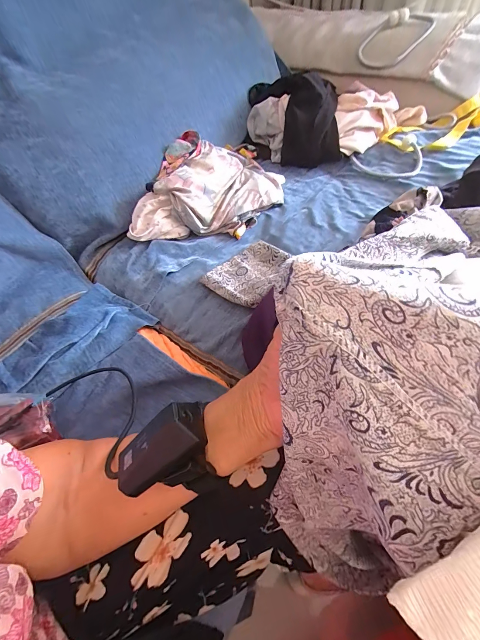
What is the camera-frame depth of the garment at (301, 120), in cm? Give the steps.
Edge pixels: (297, 72), (297, 168)
Actual span across the view ≈ 22.1 cm
Span in the image = 168 − 72 = 96 px
Focal length ≈ 290 px
Depth = focal length × actual span ÷ span in the image = 290 × 22.1 ÷ 96 = 66.8 cm
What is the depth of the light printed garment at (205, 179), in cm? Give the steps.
Edge pixels: (137, 202), (283, 202)
Actual span across the view ≈ 28.7 cm
Span in the image = 283 − 137 = 146 px
Depth = focal length × actual span ÷ span in the image = 290 × 28.7 ÷ 146 = 57.0 cm
